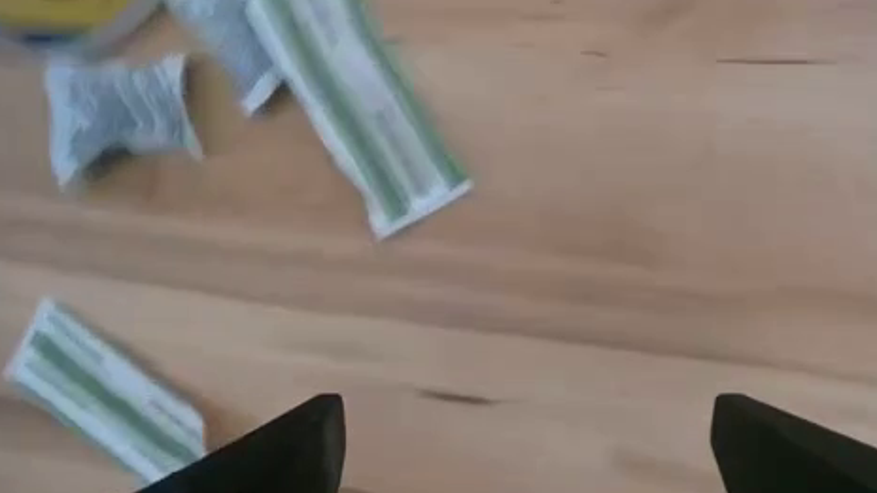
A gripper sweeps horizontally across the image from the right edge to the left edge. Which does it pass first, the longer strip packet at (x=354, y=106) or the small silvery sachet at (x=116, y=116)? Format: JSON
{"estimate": "the longer strip packet"}
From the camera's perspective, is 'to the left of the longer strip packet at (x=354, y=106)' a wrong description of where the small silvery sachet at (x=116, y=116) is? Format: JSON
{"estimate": "no"}
